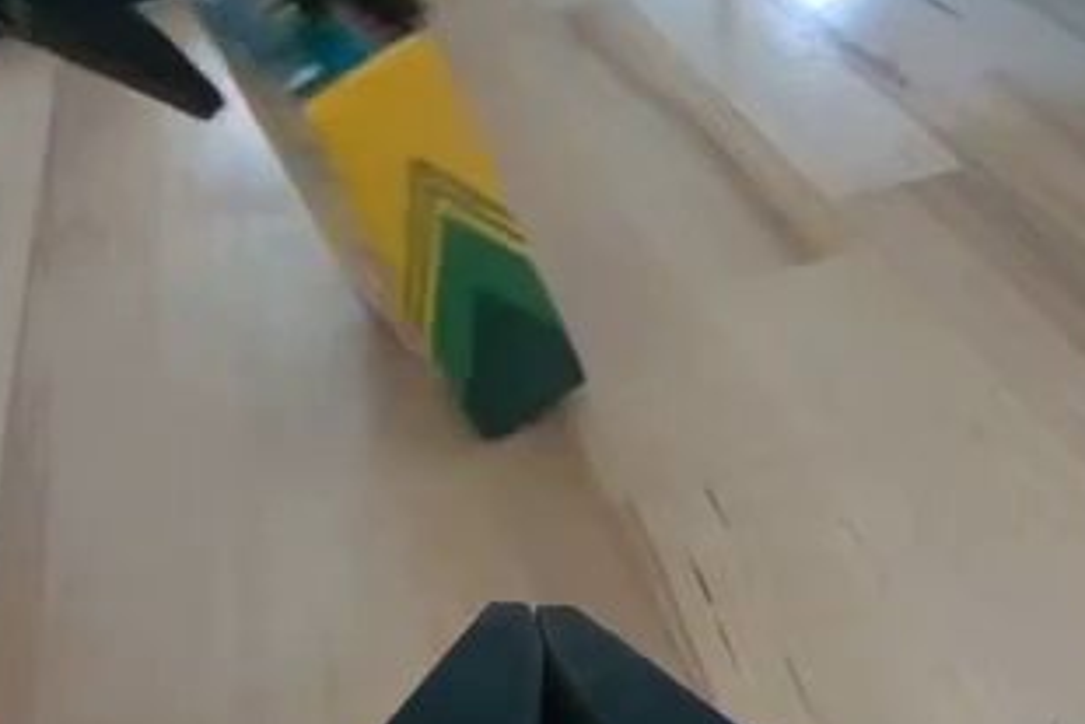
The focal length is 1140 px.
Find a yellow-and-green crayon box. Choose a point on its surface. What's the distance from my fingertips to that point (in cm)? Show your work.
Where the fingertips would meet: at (551, 651), depth ≈ 10.9 cm
Yellow-and-green crayon box: at (348, 82), depth ≈ 20.5 cm
Ahead = object depth - fingertip depth = 20.5 - 10.9 = 9.6 cm
Right of the fingertips ≈ -2.7 cm
Down from the fingertips ≈ -8.6 cm
Straight-line distance = √(ahead² + right² + down²) = √(9.6² + (-2.7)² + (-8.6)²) = 13.2 cm
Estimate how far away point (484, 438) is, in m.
0.264
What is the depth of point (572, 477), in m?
0.250
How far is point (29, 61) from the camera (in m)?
0.498
